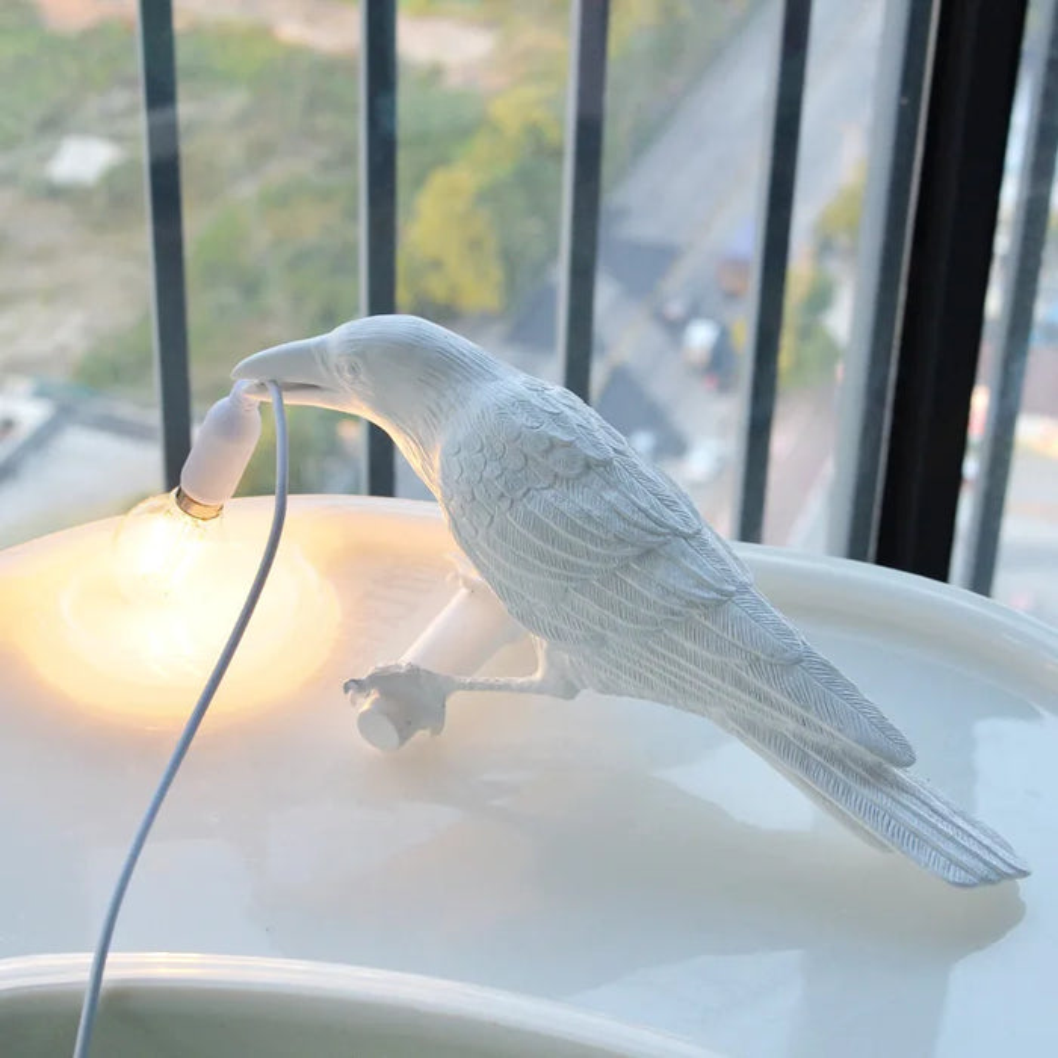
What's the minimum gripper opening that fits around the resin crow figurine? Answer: 8.2 centimeters
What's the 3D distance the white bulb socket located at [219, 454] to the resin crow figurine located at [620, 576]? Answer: 14.9 centimeters
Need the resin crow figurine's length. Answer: 28.4 centimeters
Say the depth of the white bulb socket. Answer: 73.5 centimeters
